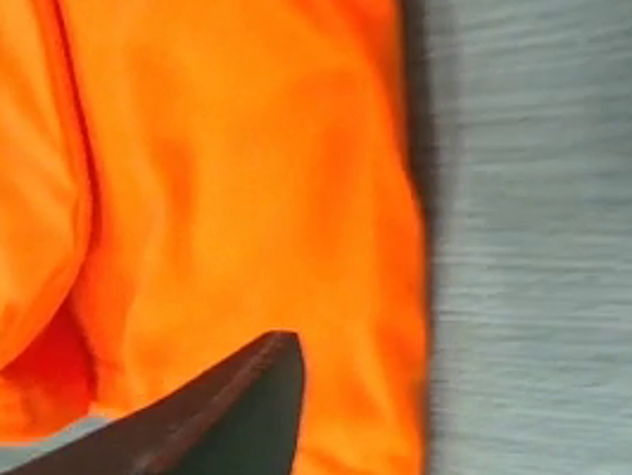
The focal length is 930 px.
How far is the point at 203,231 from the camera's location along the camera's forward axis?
0.784ft

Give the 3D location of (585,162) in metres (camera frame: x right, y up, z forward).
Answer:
(0.053, 0.015, 0.178)

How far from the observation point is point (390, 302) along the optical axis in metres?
0.209

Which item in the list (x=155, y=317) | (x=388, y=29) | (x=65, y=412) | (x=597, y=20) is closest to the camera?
(x=597, y=20)

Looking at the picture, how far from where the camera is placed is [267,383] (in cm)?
12.5

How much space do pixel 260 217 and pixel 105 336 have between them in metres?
0.086

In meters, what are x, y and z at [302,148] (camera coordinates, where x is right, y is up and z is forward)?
(-0.002, 0.019, 0.208)

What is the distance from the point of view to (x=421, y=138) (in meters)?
0.200

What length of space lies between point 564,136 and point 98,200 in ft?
0.459

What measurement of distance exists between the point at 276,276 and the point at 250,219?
0.015m

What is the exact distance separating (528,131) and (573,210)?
0.018 meters

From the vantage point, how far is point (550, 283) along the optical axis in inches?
7.59

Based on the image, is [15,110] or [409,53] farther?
[15,110]

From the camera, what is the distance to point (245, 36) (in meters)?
0.207

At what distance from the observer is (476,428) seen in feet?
0.723

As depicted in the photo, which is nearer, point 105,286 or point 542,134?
point 542,134

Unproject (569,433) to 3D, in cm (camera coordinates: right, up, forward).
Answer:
(5.7, -4.4, 20.4)

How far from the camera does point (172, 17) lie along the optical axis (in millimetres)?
220

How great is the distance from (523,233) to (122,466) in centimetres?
11.9

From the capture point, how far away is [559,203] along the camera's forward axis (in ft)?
0.606

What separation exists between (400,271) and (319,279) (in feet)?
0.069

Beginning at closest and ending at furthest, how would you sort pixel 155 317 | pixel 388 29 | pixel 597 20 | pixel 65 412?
pixel 597 20, pixel 388 29, pixel 155 317, pixel 65 412

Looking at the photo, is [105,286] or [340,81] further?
[105,286]
